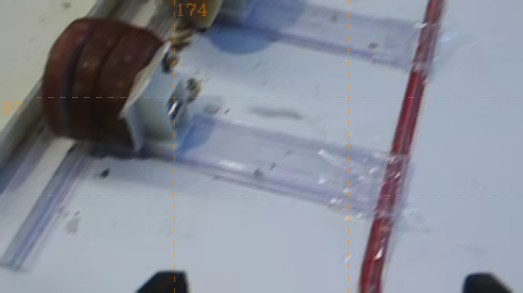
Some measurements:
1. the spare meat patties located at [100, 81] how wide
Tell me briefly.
Measured across, the spare meat patties located at [100, 81] comes to 45 mm.
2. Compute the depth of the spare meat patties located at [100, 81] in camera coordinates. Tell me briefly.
Measured from the camera, the spare meat patties located at [100, 81] is 297 mm away.
